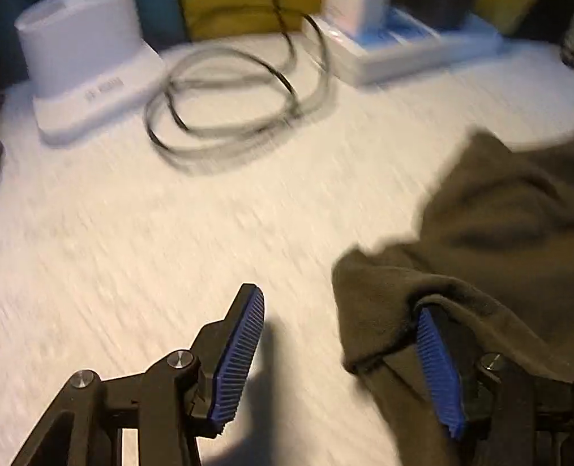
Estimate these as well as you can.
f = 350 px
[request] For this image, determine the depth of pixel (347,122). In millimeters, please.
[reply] approx. 197 millimeters
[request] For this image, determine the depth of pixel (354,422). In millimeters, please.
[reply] approx. 113 millimeters
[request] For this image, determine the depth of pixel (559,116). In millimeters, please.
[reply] approx. 214 millimeters
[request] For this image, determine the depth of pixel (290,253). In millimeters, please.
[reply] approx. 151 millimeters
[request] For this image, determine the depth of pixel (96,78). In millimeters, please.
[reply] approx. 202 millimeters
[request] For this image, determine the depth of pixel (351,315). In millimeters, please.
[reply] approx. 123 millimeters
